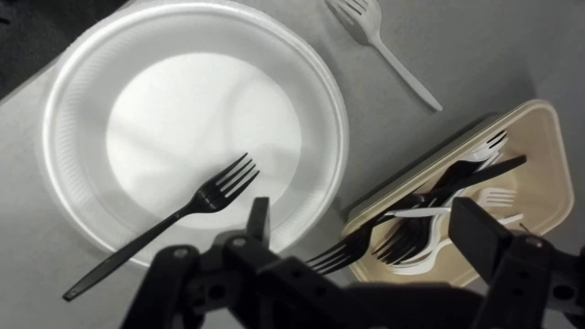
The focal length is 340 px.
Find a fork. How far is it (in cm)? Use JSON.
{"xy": [216, 194], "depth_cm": 27.8}
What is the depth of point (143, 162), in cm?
27.0
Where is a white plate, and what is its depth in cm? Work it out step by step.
Location: (192, 86)
Endpoints: (40, 144), (345, 113)
Size in pixels = sqrt((345 - 40)^2 + (144 - 113)^2) = 307 px
Actual size ≈ 21.7 cm
Depth = focal length * actual size / size in pixels = 340 * 21.7 / 307 = 24.0 cm
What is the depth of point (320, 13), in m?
0.26
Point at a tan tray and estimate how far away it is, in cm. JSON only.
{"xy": [539, 179], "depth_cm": 33.6}
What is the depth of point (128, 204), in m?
0.28
